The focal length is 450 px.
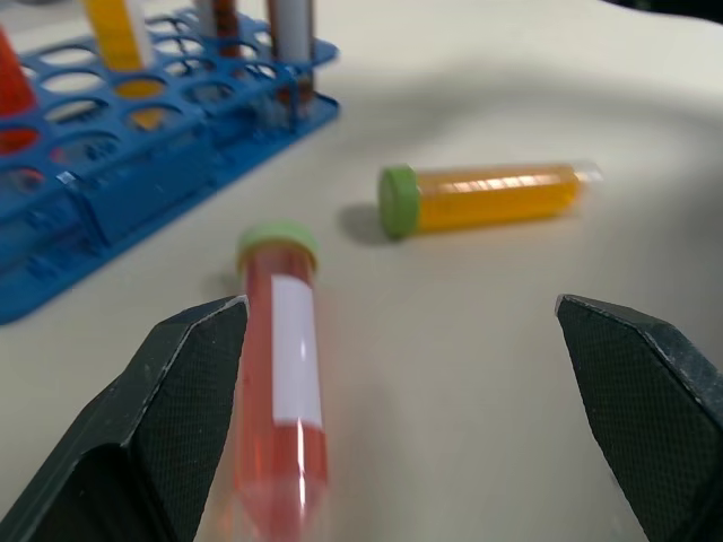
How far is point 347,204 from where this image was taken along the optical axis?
245 mm

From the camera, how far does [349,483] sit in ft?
0.460

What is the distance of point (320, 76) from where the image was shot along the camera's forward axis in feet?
1.173

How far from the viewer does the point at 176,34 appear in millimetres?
289

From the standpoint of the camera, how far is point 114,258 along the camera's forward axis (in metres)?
0.206

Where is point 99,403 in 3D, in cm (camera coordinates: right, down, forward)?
(-3.6, 1.8, 6.0)

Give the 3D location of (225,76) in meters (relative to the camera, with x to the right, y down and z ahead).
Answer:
(-0.076, -0.111, 0.251)

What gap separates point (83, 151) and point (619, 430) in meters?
0.219

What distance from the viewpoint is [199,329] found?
7.6cm

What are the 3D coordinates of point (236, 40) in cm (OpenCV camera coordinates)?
(-8.0, -15.1, 28.7)

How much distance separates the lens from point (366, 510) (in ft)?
0.442

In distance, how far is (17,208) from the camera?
16.3 cm

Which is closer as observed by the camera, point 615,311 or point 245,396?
point 615,311

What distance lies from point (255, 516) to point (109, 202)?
146 mm

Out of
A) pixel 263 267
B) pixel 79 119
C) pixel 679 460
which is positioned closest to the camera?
pixel 679 460

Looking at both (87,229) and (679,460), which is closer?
(679,460)

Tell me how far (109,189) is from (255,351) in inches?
4.16

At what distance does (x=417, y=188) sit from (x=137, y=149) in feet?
0.415

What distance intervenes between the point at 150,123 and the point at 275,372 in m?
0.147

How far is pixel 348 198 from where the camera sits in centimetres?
24.9

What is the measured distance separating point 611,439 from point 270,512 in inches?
3.51

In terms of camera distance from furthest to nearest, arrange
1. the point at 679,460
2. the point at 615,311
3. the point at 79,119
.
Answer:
the point at 79,119 > the point at 615,311 > the point at 679,460

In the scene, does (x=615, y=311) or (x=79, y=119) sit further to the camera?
(x=79, y=119)
